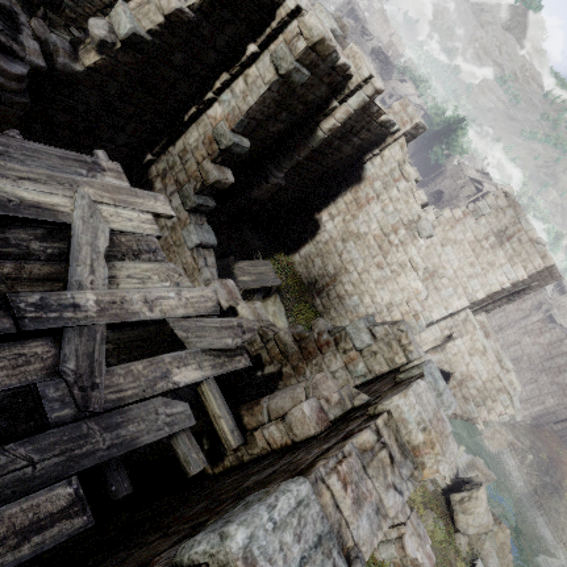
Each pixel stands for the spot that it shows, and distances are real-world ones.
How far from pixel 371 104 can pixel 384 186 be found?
395cm

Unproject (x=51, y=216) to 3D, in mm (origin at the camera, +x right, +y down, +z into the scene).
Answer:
(-2306, -659, 4409)

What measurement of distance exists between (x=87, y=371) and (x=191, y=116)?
995 centimetres

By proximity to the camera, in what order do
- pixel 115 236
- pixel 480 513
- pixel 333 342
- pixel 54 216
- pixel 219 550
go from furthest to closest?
pixel 480 513 → pixel 333 342 → pixel 115 236 → pixel 54 216 → pixel 219 550

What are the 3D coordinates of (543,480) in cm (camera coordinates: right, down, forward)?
(2562, 1938, 3883)

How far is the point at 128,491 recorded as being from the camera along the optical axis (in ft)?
11.3

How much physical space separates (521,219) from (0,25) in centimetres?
2043

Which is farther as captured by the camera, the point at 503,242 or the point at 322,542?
the point at 503,242

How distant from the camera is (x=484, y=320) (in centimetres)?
2435

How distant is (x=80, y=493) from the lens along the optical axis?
10.0 ft

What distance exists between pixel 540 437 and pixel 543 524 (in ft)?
34.7

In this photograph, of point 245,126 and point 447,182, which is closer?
point 245,126

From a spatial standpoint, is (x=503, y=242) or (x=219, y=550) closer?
(x=219, y=550)

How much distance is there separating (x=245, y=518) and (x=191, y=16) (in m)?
10.5

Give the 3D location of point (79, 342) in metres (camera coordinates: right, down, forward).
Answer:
(-1.80, 0.54, 3.83)

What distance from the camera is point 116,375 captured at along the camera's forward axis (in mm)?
3934

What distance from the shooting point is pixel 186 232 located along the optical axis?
12466mm

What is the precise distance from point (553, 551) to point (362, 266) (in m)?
33.7

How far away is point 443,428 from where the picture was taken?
3.85 metres

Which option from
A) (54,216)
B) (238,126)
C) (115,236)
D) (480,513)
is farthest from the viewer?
(480,513)

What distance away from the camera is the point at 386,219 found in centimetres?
1874

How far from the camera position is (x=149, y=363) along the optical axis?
4.26 meters

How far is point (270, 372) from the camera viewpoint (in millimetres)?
11100
